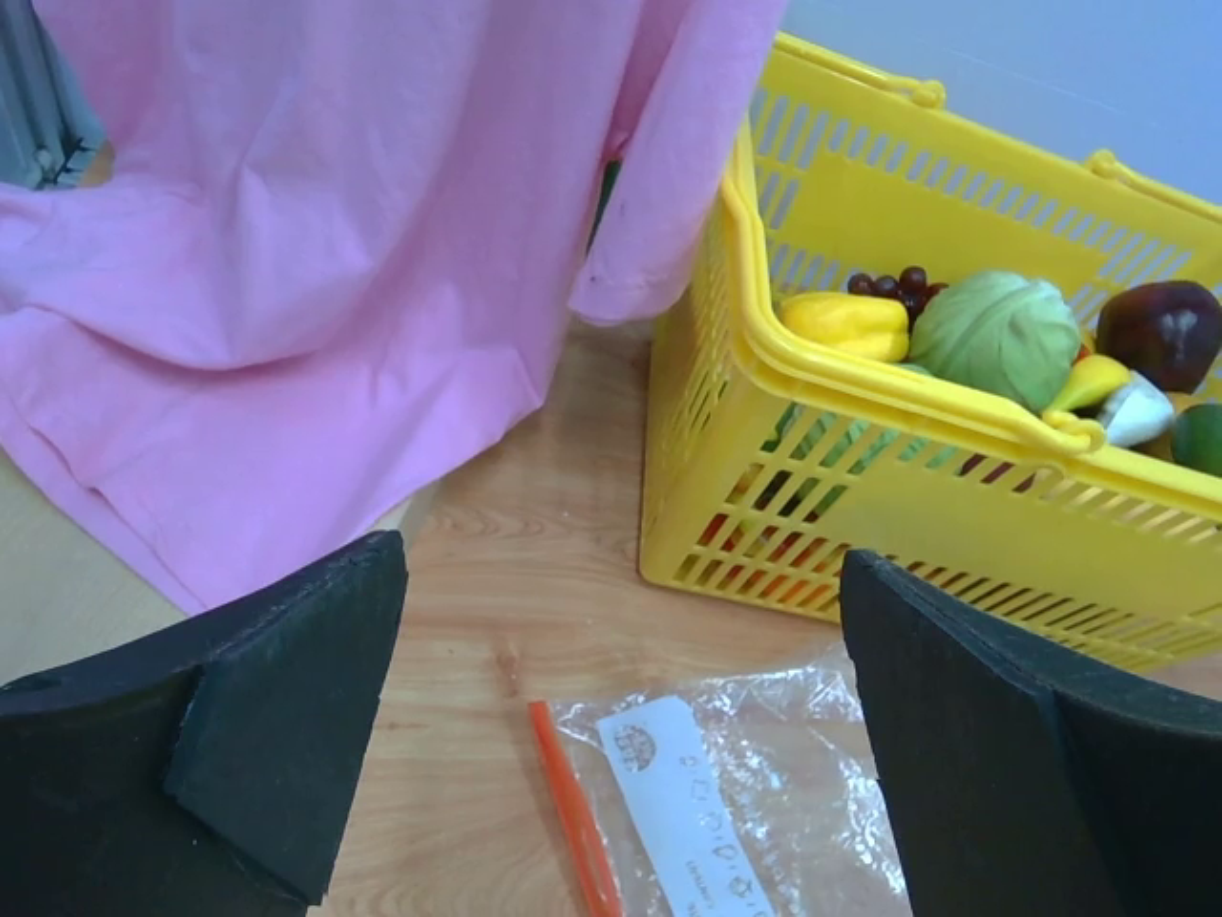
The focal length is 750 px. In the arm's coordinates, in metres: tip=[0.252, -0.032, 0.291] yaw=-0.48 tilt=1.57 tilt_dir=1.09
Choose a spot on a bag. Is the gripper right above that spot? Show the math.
Bag: pixel (774, 784)
Going straight down, the gripper lands at: (445, 864)
Offset right in the picture ≈ 0.182 m
Offset up in the picture ≈ 0.058 m
Picture right, in the arm's axes = (cos(yaw), sin(yaw)) = (cos(-0.48), sin(-0.48)) = (0.887, -0.462)
Picture up, in the arm's axes = (-sin(yaw), cos(yaw)) = (0.462, 0.887)
Move = offset right × picture right + offset up × picture up = 0.182 × (0.887, -0.462) + 0.058 × (0.462, 0.887) = (0.188, -0.033) m
Target = tip + move = (0.252, -0.032) + (0.188, -0.033) = (0.440, -0.065) m
Distance to move = √(0.188² + (-0.033)²) = 0.191 m
Lined up (within 0.02 m)? 0.191 ≥ 0.02, so no
